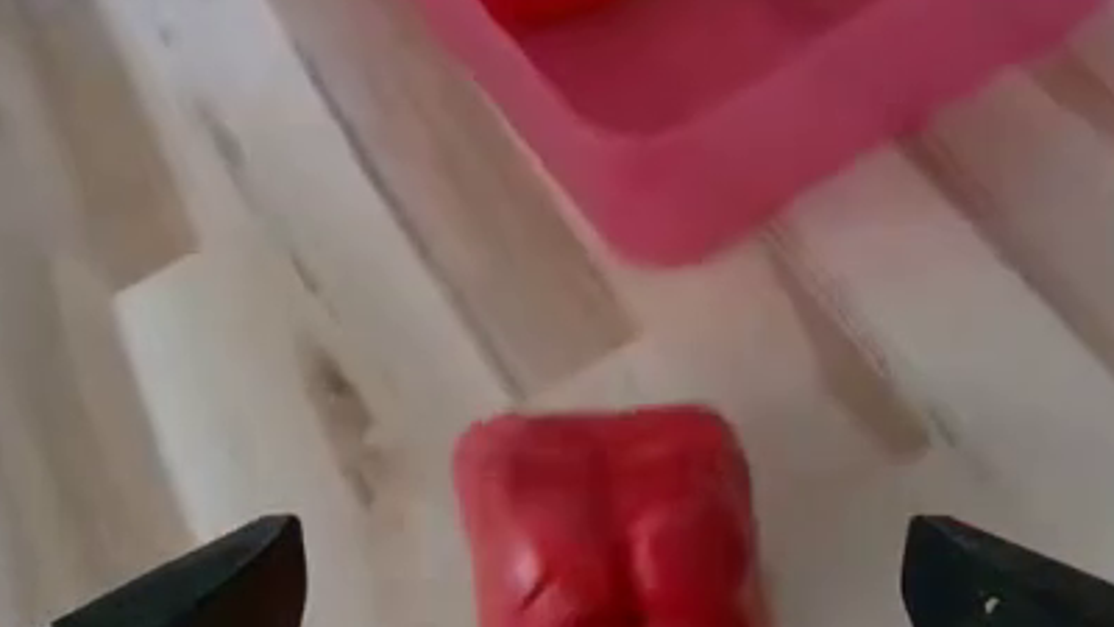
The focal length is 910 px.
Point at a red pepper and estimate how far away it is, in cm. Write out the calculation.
Position in the image: (611, 519)
Edge pixels: (476, 587), (752, 549)
Size in the image = √((752 - 476)² + (587 - 549)²) = 279 px
Physical size ≈ 4.8 cm
Distance from the camera = focal length · physical size / size in the image = 910 · 4.8 / 279 = 15.7 cm
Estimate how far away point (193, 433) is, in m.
0.257
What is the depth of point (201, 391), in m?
0.262
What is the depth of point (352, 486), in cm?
24.2
